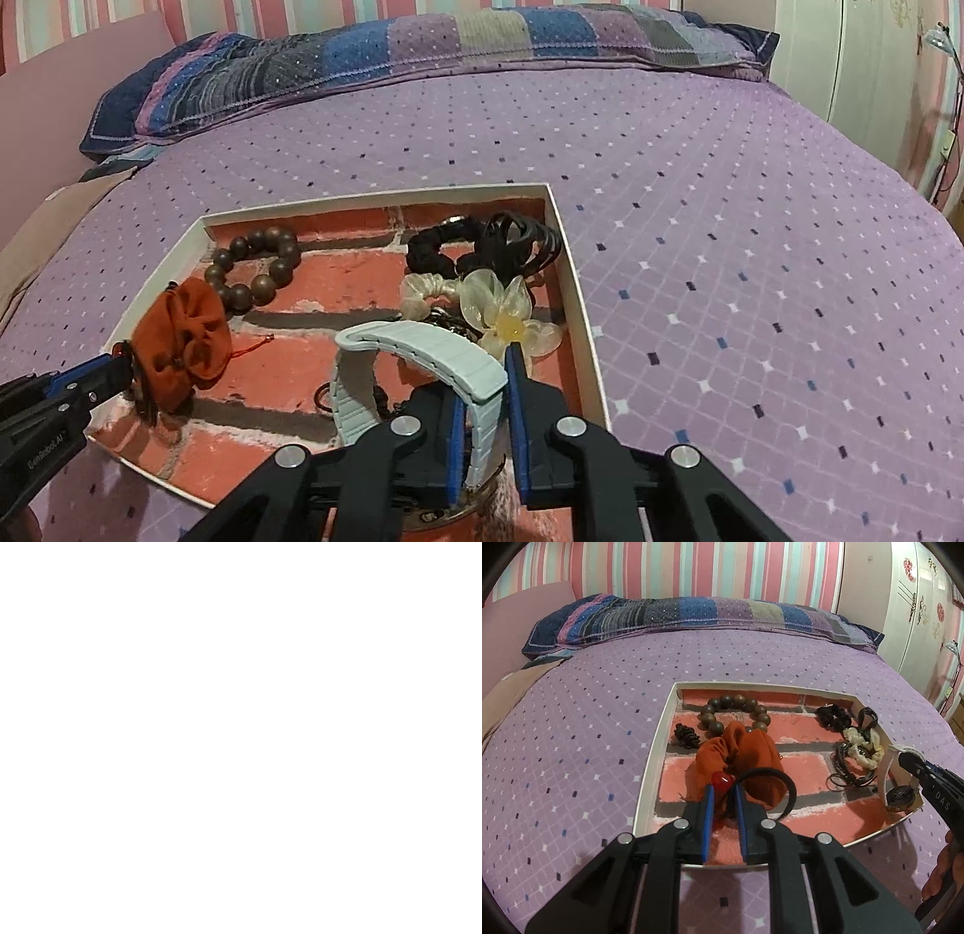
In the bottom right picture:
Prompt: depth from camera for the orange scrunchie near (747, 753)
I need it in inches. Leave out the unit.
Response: 5.6

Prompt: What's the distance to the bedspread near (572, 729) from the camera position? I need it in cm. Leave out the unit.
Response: 23.4

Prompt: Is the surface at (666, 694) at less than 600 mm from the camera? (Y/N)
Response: Y

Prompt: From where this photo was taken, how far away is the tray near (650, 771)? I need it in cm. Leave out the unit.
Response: 16.3

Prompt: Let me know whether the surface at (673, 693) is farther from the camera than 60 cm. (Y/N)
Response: N

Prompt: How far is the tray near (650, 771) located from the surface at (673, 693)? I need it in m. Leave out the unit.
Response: 0.136

